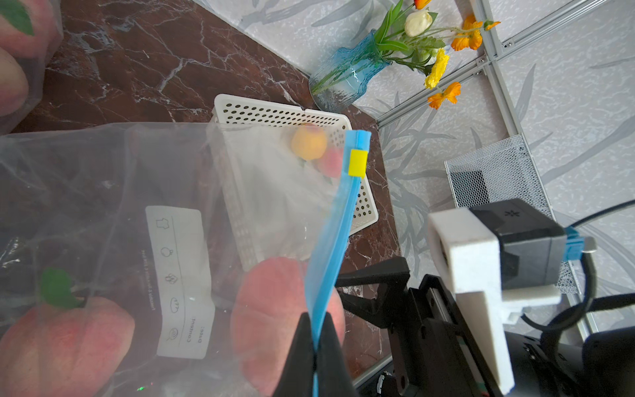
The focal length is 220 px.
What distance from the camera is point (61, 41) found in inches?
10.94

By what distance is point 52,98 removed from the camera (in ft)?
0.850

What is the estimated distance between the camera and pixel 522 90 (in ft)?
2.094

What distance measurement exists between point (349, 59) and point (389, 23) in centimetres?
10.9

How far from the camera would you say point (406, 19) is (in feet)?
1.367

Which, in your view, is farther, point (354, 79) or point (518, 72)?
point (518, 72)

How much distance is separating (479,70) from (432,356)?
2.785 feet

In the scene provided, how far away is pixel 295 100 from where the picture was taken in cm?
56.2

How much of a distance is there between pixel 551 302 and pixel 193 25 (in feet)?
1.877

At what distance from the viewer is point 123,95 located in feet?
1.012

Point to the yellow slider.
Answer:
(358, 163)

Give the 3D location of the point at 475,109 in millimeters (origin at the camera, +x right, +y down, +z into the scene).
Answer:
(512, -265, 716)

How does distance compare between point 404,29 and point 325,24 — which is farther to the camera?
point 325,24

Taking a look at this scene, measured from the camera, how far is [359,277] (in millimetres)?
184

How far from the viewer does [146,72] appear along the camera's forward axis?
0.337 metres

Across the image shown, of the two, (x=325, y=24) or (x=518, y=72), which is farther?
(x=518, y=72)

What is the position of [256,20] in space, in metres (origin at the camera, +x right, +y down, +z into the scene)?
(-0.138, -0.381, 0.510)

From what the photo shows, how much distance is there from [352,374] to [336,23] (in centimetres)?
75.5
